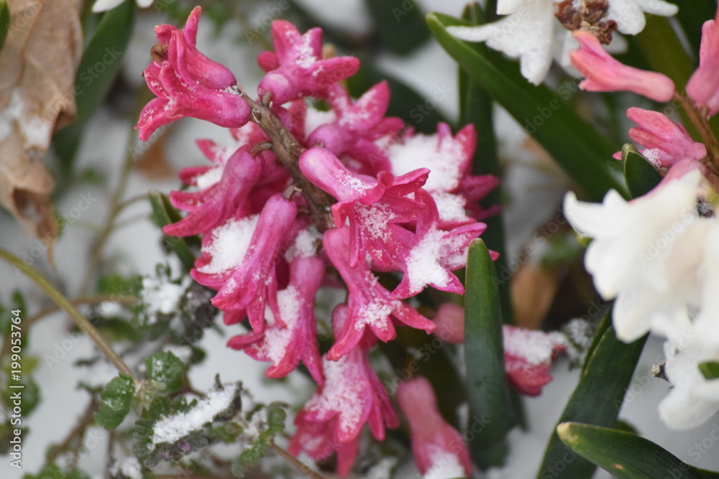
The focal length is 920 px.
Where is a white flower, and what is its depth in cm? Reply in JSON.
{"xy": [645, 253], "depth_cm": 17.5}
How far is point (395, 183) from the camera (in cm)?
20.6
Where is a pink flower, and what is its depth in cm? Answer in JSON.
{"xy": [246, 258], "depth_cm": 22.1}
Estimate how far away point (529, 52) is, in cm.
24.9
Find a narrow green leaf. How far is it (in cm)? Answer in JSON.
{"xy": [486, 360], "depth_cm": 23.9}
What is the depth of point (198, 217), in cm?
22.5
